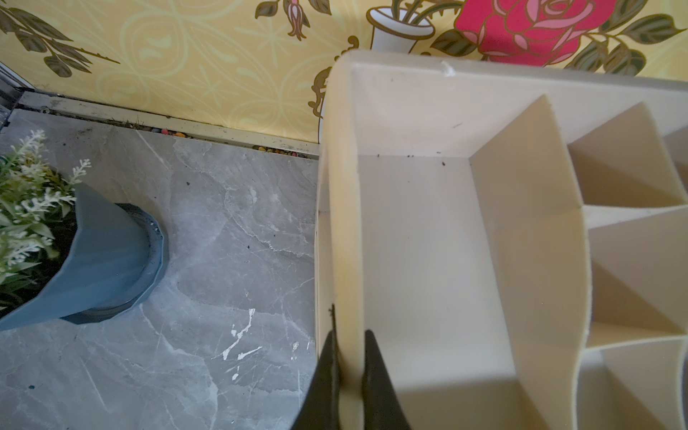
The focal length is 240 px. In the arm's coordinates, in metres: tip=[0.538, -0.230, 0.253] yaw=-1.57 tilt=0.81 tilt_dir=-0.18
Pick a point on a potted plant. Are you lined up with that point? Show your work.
Potted plant: pixel (84, 248)
Going straight down, the gripper lands at: (346, 344)
Error right in the image ≈ -0.198 m
Error up in the image ≈ 0.051 m
Image right, in the arm's axes = (cos(yaw), sin(yaw)) = (cos(-1.57), sin(-1.57)) = (0.001, -1.000)
Image up, in the arm's axes = (-sin(yaw), cos(yaw)) = (1.000, 0.001)
Move = error right · image right + error up · image up = -0.198 · (0.001, -1.000) + 0.051 · (1.000, 0.001) = (0.051, 0.198) m
Target = tip + move = (0.538, -0.230) + (0.051, 0.198) = (0.589, -0.032) m
Length of the move = √(0.051² + 0.198²) = 0.204 m
Lined up (within 0.02 m)? 0.204 ≥ 0.02, so no
